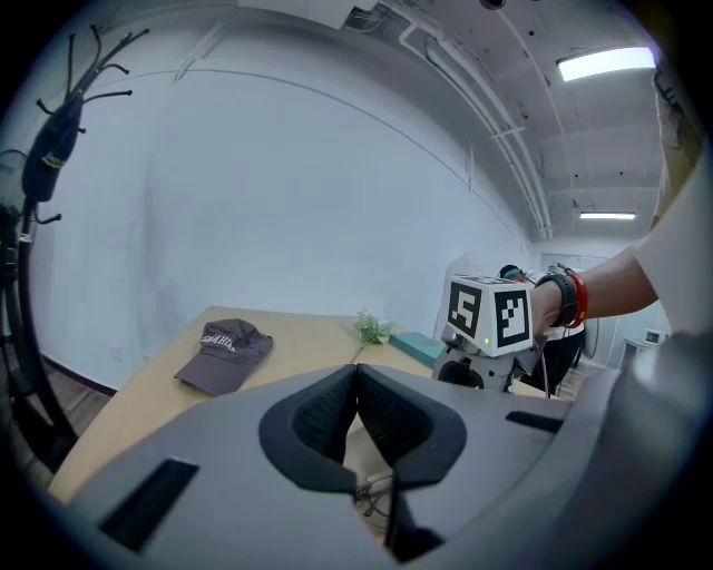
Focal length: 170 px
closest to cam between the surface at (450, 252) and the surface at (335, 241)?
A. the surface at (335, 241) B. the surface at (450, 252)
-> A
I'd like the distance from the camera to the surface at (301, 338).
A. 2.18 metres B. 1.15 metres C. 0.60 metres
-> C
The surface at (251, 371) and the surface at (445, 194): distance?
A. 0.60 metres B. 1.09 metres C. 0.33 metres D. 1.97 metres
-> D
does the camera sit more than 0.8 metres from the surface at (251, 371)
A. Yes B. No
-> B
Say whether the surface at (418, 251) is located less than 0.8 metres from the camera that shot this.
A. Yes B. No
-> B
What's the distance between the surface at (432, 174) and the surface at (418, 251)?
A. 1.15 metres B. 0.41 metres C. 0.58 metres D. 0.82 metres
-> D
